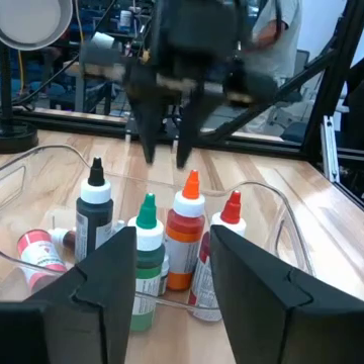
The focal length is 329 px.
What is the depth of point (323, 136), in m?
0.737
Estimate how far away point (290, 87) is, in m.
0.727
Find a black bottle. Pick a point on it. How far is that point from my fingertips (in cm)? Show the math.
Where the fingertips would meet: at (176, 242), depth ≈ 11.0 cm
Black bottle: at (94, 214), depth ≈ 29.8 cm
Forward = object depth − fingertip depth = 29.8 − 11.0 = 18.8 cm
Right of the fingertips ≈ -5.7 cm
Down from the fingertips ≈ 0.8 cm
Distance = √(forward² + right² + down²) = √(18.8² + (-5.7)² + 0.8²) = 19.7 cm
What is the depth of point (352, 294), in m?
0.356
